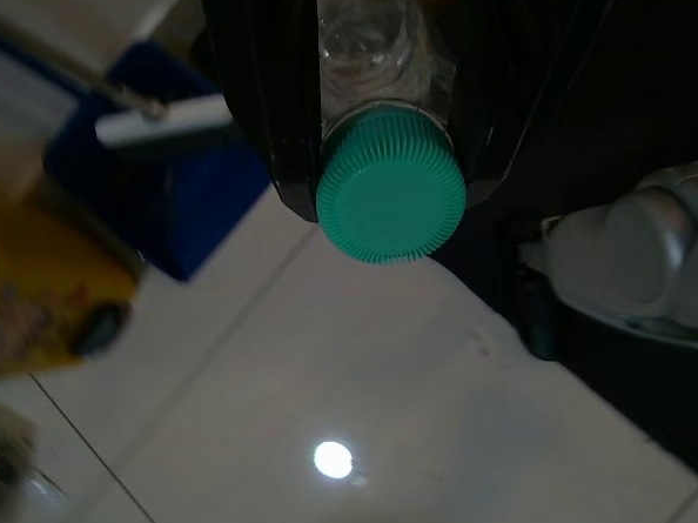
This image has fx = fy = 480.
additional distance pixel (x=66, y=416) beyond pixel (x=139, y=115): 8.2 cm
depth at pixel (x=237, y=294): 58.2 cm
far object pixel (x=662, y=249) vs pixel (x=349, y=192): pixel (x=662, y=249)
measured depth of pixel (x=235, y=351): 57.5 cm
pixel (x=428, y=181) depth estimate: 8.0 cm
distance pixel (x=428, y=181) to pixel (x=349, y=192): 1.3 cm
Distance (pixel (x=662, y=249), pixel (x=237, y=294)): 45.4 cm
